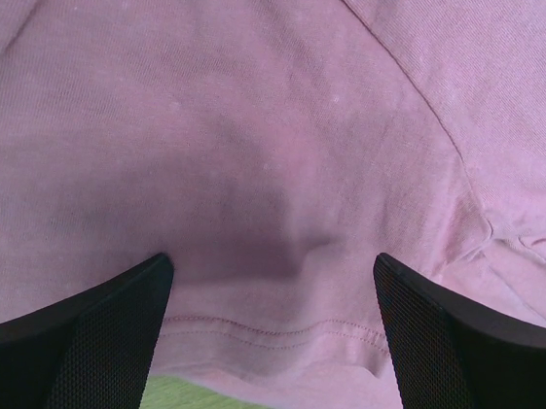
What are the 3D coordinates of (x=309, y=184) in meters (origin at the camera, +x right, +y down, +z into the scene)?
(0.016, -0.009, 0.167)

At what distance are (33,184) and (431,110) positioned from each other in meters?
0.164

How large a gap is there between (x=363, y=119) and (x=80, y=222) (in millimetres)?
122

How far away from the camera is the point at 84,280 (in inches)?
5.94

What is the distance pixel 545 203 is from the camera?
19.7 cm

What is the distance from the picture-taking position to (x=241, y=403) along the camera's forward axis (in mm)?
193

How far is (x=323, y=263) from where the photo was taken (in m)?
0.181

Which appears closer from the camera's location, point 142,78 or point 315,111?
point 142,78

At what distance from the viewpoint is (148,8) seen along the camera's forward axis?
5.00 inches

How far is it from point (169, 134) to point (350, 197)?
0.084m

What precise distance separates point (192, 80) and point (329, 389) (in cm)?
17.5

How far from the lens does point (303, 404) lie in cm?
20.7

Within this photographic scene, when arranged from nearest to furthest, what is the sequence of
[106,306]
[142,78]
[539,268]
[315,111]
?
[106,306], [142,78], [315,111], [539,268]

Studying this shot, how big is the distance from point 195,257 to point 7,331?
87mm

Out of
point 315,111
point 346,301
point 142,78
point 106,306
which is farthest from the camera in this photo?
point 346,301

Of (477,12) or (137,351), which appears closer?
(137,351)

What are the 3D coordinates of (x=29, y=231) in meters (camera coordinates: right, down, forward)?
(-0.091, 0.010, 0.144)

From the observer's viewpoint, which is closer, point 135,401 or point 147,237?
point 135,401

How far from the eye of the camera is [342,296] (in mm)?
191

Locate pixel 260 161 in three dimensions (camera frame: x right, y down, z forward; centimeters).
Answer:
(-0.5, -1.7, 15.6)

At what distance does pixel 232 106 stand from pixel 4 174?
84 millimetres

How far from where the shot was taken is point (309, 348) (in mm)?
192

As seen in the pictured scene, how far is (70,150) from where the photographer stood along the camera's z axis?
138 millimetres
